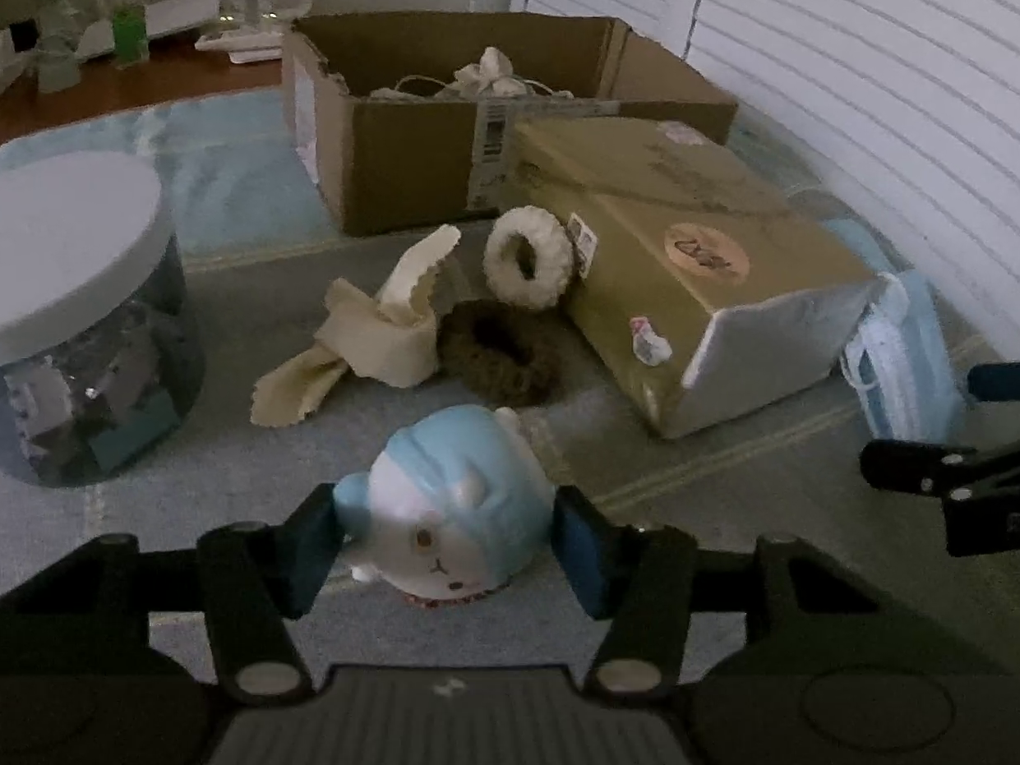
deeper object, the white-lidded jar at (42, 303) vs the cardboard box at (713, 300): The cardboard box.
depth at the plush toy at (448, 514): 12.7 cm.
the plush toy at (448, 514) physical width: 5.0 cm.
